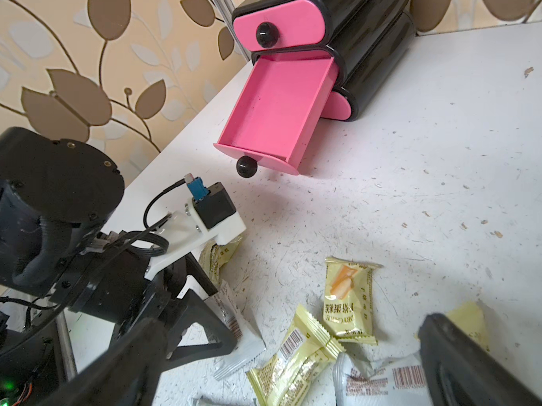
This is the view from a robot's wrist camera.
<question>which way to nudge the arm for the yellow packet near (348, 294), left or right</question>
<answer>right</answer>
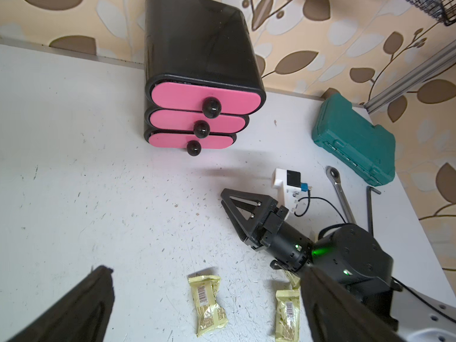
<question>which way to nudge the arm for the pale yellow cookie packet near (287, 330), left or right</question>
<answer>right</answer>
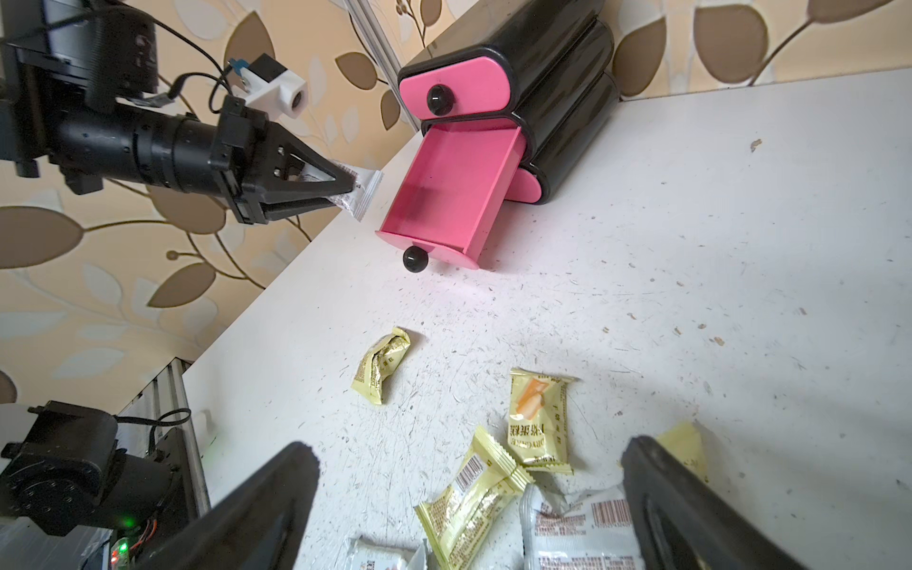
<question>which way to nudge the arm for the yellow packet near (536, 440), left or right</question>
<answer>right</answer>
